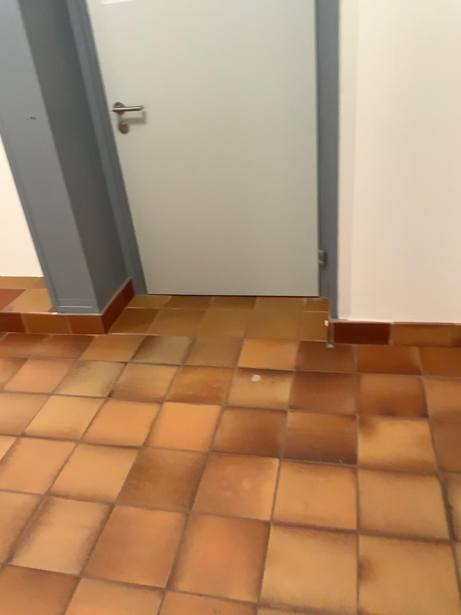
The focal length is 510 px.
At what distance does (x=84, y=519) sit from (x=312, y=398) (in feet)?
3.05

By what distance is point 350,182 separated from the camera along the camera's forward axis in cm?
195

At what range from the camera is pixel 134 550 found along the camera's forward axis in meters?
1.51

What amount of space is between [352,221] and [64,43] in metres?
1.44

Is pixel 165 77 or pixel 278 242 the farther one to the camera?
pixel 278 242

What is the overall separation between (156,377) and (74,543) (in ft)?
2.64

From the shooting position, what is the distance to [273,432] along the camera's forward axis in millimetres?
1869

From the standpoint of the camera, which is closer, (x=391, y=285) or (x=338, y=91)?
(x=338, y=91)

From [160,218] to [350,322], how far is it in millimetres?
1101

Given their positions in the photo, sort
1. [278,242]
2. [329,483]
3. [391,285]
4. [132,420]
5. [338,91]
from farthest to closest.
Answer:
[278,242] > [391,285] > [132,420] > [338,91] > [329,483]

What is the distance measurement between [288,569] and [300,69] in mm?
1877

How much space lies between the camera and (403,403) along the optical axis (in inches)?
75.9

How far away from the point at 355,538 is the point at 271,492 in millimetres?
292

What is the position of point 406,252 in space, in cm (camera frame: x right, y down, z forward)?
(71, -20, 206)

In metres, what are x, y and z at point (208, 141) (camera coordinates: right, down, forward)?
(-0.10, -0.74, 2.39)

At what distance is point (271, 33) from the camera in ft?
6.95

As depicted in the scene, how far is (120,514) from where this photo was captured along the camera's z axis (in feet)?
5.32

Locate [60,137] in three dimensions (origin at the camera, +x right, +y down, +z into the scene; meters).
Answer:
(-0.72, -0.69, 2.16)

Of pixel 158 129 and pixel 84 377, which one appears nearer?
pixel 84 377

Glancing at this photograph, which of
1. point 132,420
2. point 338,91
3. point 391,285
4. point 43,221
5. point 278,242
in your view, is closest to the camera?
point 338,91

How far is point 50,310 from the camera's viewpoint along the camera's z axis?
265cm

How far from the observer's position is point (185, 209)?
8.52 ft

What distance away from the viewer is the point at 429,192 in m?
1.92
